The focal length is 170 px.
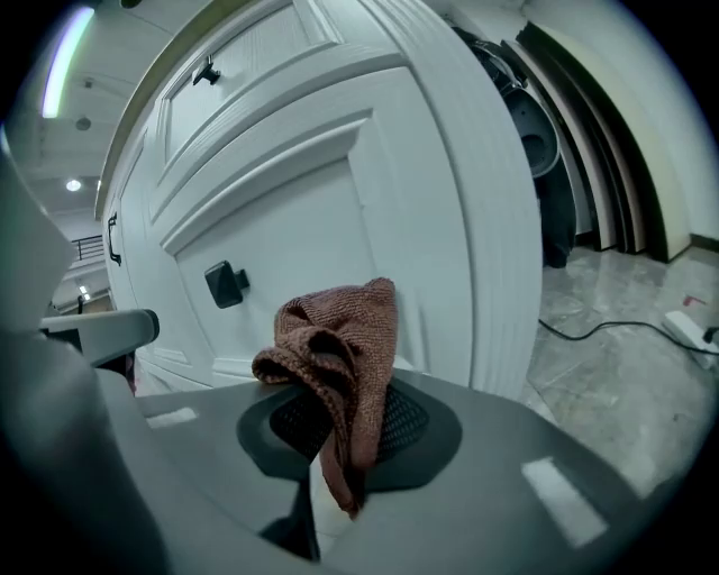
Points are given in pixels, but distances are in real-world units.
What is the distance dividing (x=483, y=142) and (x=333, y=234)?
0.321 ft

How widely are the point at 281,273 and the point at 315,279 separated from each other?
0.024 m

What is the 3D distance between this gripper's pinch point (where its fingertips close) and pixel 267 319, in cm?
6.6

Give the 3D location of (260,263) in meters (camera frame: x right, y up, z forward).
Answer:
(-0.068, 0.012, 0.106)

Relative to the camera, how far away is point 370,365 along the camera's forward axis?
83 millimetres

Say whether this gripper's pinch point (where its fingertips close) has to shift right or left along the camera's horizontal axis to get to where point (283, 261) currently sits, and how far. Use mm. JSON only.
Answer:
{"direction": "left", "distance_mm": 41}

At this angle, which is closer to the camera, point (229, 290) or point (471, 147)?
point (471, 147)

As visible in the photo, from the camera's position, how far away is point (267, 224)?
0.098 metres

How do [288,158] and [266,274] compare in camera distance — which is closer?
[288,158]

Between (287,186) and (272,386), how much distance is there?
0.109m

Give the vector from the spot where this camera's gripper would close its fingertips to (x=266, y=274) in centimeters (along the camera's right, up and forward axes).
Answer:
(-5.6, 5.8, 0.0)

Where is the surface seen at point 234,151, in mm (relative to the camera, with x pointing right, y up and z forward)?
(-85, 89, 82)

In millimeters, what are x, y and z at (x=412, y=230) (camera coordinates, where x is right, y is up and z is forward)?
(27, 26, 83)

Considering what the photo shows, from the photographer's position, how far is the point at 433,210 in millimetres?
78

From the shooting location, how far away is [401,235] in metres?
0.084

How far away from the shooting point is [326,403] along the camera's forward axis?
7.5 cm

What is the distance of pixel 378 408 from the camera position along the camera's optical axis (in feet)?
0.256

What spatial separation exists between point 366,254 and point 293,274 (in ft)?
0.158

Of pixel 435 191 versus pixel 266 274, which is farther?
pixel 266 274

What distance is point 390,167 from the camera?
7.5 centimetres

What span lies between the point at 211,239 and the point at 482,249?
187 mm

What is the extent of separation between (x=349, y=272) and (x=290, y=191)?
0.198ft

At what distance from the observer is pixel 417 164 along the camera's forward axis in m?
0.073

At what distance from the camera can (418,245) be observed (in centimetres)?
8.4
